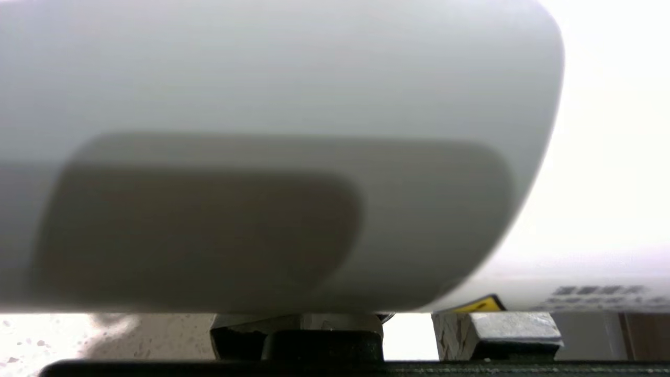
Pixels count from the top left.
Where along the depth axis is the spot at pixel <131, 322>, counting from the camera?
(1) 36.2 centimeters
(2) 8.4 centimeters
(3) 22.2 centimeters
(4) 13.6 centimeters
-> 3
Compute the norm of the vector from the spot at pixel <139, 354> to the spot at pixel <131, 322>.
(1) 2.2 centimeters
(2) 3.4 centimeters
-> 1
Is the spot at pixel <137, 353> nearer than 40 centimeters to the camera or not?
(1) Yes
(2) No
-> 1
